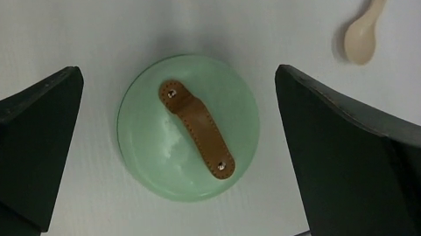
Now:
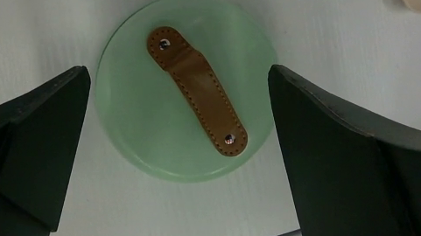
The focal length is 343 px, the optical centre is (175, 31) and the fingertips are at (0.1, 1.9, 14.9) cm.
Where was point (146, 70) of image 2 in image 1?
[158, 113]
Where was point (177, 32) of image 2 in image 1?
[181, 84]
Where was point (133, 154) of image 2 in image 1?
[146, 178]
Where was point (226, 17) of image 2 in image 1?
[216, 72]
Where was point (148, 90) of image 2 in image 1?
[159, 128]
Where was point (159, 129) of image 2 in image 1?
[168, 159]
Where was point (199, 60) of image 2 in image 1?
[199, 105]
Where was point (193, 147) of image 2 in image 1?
[194, 172]
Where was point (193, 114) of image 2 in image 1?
[195, 146]
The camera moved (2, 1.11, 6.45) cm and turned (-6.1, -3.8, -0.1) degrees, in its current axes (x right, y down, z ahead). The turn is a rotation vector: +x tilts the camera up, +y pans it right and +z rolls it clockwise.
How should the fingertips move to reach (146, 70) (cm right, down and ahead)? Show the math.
Match in image 1: (158, 113)
Lens distortion: small
With the camera's turn undone = (158, 113) rotated by (6.1, 3.8, 0.1) degrees = (181, 75)
Shift in x = 181 - 146 = 35 px
Pixels from centre = 181 - 175 = 6 px
Depth = (focal length * move right - pixels from centre * move ahead) / shift = (343 * 2 - 6 * 6.45) / 35 = (686 - 38.7) / 35 = 647.3 / 35 = 18.5 cm
Right of the camera = (x - centre x) * depth / focal length = (146 - 175) * 18.5 / 343 = -1.6 cm
Down from the camera = (y - centre y) * depth / focal length = (70 - 31) * 18.5 / 343 = 2.1 cm
From the fingertips = (right, down, depth) - fingertips = (-1.6, 2.1, 18.5) - (0.1, 1.9, 14.9) = (-1.7, 0.2, 3.6) cm
Between the fingers? no
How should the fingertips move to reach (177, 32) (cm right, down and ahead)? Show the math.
Match in image 1: (181, 84)
Lens distortion: small
With the camera's turn undone = (181, 84) rotated by (6.1, 3.8, 0.1) degrees = (204, 47)
Shift in x = 204 - 177 = 27 px
Pixels from centre = 204 - 175 = 29 px
Depth = (focal length * move right - pixels from centre * move ahead) / shift = (343 * 2 - 29 * 6.45) / 27 = (686 - 187.05) / 27 = 498.95 / 27 = 18.5 cm
Right of the camera = (x - centre x) * depth / focal length = (177 - 175) * 18.5 / 343 = 0.1 cm
Down from the camera = (y - centre y) * depth / focal length = (32 - 31) * 18.5 / 343 = 0.1 cm
From the fingertips = (right, down, depth) - fingertips = (0.1, 0.1, 18.5) - (0.1, 1.9, 14.9) = (0.0, -1.8, 3.6) cm
Between the fingers? no
